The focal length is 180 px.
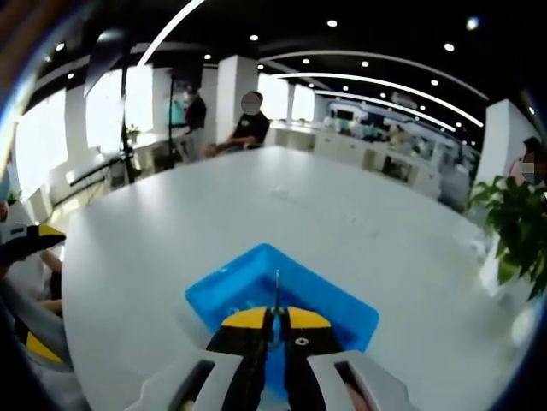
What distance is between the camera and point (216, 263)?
27.0 centimetres

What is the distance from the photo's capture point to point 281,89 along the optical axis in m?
4.308

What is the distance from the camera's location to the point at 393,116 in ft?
11.865

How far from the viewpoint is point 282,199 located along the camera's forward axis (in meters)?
0.469

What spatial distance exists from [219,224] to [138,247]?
0.174 meters

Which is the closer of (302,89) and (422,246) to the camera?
(422,246)

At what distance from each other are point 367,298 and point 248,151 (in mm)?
875

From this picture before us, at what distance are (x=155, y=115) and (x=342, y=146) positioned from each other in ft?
12.273

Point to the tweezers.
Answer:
(278, 291)

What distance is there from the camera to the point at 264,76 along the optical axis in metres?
3.729

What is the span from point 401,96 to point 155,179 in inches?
208.52

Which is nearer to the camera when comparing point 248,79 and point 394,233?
point 394,233

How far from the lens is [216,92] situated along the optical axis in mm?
3418

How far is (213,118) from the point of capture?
3692mm

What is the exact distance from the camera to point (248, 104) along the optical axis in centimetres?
177.8

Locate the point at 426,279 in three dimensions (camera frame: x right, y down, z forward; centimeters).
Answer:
(29.3, 11.9, 24.8)

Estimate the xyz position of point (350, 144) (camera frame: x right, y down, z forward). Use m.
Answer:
(1.023, -1.006, 2.174)

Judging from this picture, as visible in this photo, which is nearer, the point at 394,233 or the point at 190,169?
the point at 394,233
